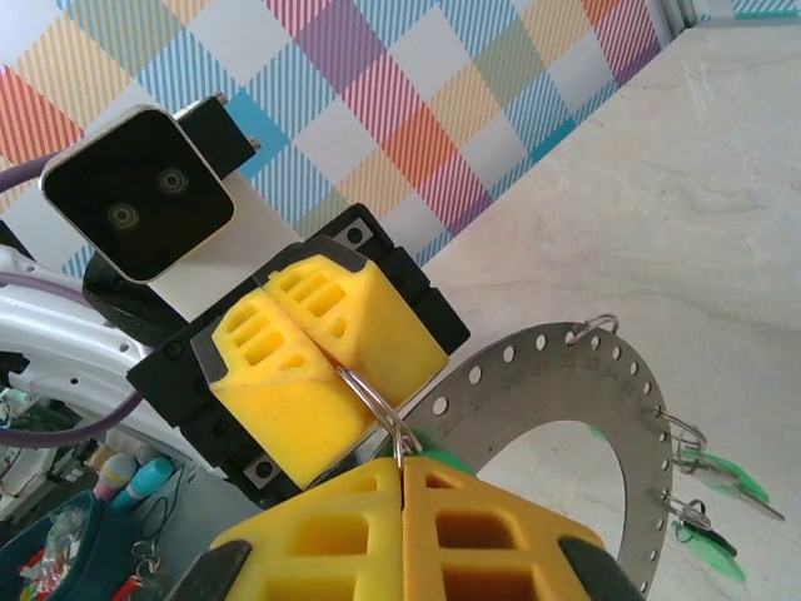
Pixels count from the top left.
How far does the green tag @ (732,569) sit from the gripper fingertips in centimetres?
roughly 31 centimetres
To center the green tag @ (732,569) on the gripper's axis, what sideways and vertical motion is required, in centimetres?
right 20 centimetres / down 20 centimetres
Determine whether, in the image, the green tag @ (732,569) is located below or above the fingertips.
below
